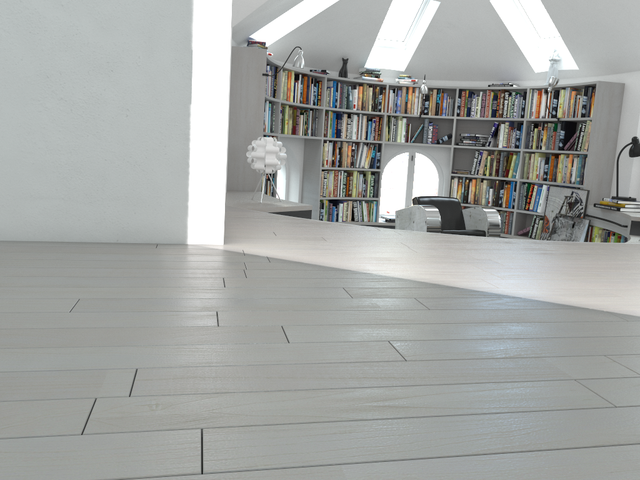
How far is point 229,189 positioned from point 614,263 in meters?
3.61

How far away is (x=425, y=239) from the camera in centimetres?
311

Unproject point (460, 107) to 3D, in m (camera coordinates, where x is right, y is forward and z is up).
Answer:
(1.88, 7.38, 1.54)

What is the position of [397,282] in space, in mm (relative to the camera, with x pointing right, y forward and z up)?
(285, 2045, -219)

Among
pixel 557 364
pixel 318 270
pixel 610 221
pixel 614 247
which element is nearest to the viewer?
pixel 557 364

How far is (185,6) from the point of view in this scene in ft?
7.86

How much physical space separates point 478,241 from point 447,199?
9.37 ft

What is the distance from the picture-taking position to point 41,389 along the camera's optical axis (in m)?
1.05

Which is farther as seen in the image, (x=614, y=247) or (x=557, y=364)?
(x=614, y=247)

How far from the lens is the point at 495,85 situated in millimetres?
7176

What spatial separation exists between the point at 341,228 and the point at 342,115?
4.24m

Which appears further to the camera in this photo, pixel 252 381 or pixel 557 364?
pixel 557 364

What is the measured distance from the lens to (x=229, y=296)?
68.4 inches

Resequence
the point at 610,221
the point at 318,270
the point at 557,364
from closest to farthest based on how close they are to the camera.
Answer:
the point at 557,364 < the point at 318,270 < the point at 610,221

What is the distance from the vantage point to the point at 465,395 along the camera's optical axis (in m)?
1.12

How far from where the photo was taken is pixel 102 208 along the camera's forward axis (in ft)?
8.04

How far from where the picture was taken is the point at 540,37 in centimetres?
691

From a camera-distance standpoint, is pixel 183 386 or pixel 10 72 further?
pixel 10 72

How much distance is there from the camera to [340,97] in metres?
7.18

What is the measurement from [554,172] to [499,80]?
155 cm

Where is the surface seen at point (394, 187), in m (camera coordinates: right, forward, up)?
(4.51, 33.47, 2.19)

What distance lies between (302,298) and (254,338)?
404mm

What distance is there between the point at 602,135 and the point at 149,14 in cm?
543
